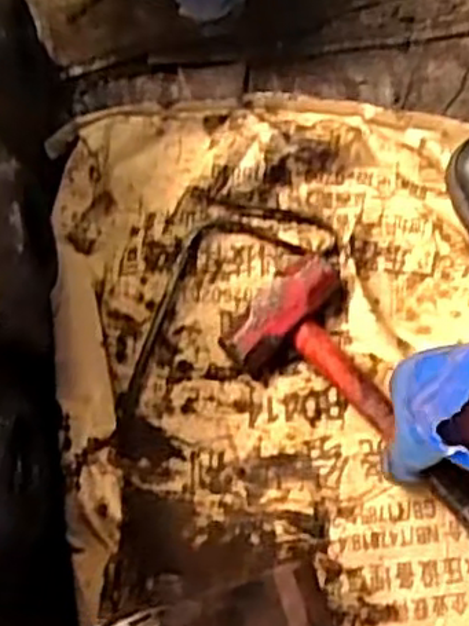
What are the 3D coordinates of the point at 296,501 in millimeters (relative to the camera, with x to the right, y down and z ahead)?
(49, 143, 654)

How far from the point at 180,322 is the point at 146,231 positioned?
8.2 centimetres

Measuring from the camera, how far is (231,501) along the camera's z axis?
0.659 metres

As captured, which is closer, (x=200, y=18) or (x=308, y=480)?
(x=308, y=480)

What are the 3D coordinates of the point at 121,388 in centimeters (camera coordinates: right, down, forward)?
(-9.0, 6.0, 69.7)

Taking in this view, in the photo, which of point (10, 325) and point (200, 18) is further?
point (200, 18)

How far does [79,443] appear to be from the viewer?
0.643 metres

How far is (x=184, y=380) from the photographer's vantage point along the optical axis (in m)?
0.703

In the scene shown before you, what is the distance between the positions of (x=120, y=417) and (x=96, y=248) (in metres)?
0.146

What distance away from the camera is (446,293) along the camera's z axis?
70.1cm

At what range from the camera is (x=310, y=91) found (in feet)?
2.531

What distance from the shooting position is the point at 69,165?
28.17 inches

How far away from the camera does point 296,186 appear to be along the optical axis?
737mm

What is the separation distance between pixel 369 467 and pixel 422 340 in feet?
0.366

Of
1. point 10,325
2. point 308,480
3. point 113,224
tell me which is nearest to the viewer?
point 10,325

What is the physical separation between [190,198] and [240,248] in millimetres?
60

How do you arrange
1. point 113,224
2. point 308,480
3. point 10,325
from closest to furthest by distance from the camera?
point 10,325
point 308,480
point 113,224

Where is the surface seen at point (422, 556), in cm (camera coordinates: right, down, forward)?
(14.4, 18.3, 63.8)

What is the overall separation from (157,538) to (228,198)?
0.282 meters

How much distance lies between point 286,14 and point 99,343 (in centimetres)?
36.8

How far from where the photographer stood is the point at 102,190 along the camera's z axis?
732 mm

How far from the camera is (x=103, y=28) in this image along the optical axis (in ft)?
2.595

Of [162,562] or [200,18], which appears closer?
[162,562]
